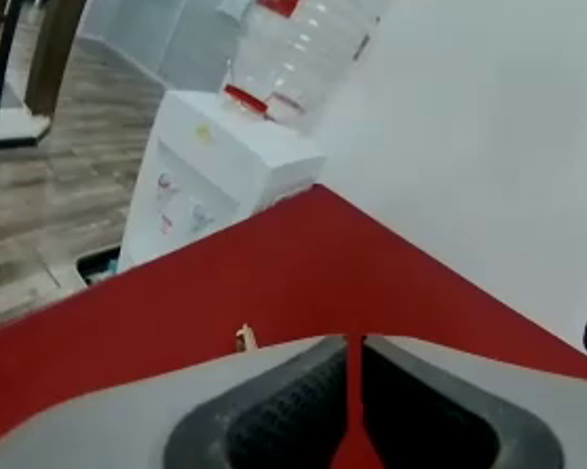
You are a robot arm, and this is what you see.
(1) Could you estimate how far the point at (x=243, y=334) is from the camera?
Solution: ~35.0 cm
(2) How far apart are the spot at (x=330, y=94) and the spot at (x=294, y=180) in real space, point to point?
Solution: ~25.4 cm
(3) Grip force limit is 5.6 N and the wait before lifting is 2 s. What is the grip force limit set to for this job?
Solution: The grip force limit is 5.6 N.
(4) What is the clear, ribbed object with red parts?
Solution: It is a large plastic water bottle.
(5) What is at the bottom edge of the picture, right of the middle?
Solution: A dark gripper finger
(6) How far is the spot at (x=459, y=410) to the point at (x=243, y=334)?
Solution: ~30.8 cm
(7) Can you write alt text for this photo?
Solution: A tilted wrist-camera view shows dark gripper fingers over a red surface, with a white water dispenser and a wood-look floor beyond.
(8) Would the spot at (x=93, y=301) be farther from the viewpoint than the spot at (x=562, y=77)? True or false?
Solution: false
